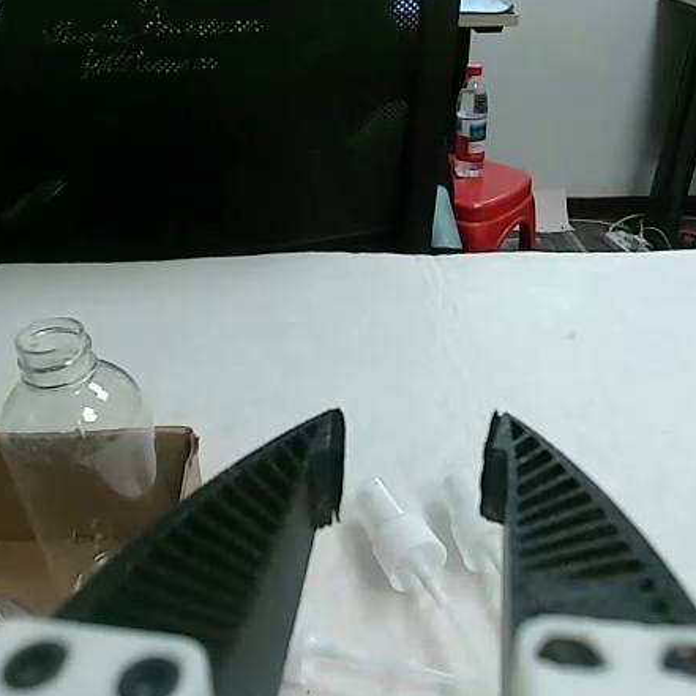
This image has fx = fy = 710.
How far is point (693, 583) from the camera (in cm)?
25.8
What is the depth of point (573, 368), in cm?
36.6
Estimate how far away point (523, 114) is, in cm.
164.8
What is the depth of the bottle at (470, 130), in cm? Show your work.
Physical span ≈ 21.3 cm
Edge pixels: (469, 177), (473, 64)
Span in the image = √((473 − 469)² + (177 − 64)²) = 113 px
Distance from the camera = focal length × physical span / span in the image = 710 × 21.3 / 113 = 133.8 cm
